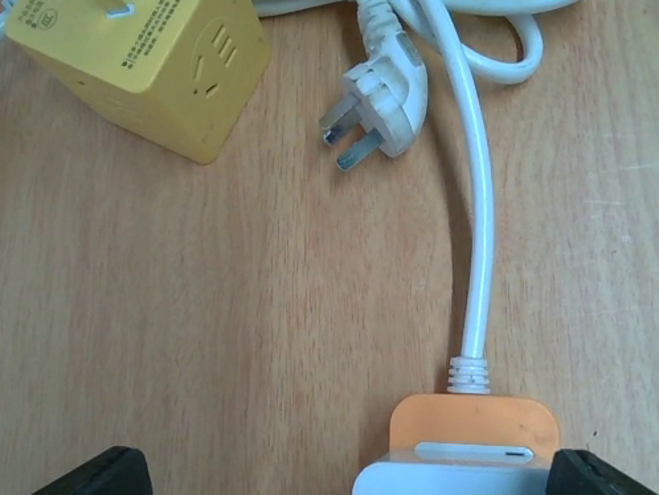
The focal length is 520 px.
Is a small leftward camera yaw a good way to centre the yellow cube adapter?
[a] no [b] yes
[b]

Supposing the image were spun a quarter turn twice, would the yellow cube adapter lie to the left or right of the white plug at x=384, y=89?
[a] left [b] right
[b]

